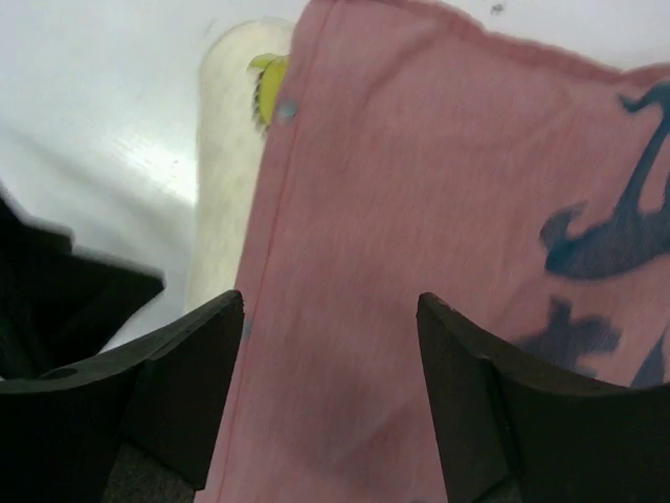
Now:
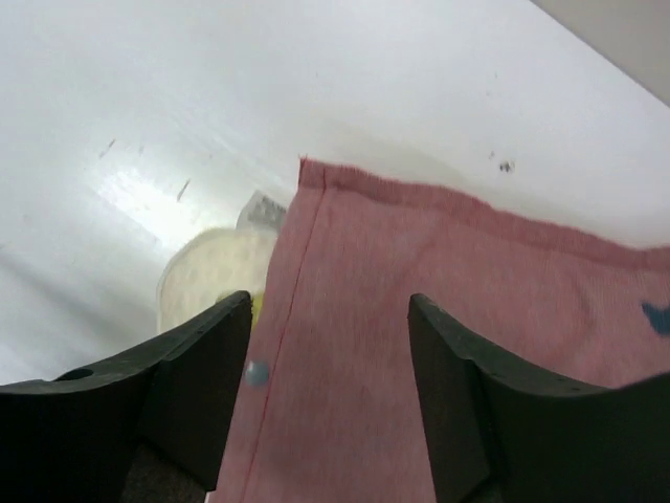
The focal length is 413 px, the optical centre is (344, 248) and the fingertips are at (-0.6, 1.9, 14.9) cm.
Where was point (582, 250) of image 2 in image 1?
[567, 68]
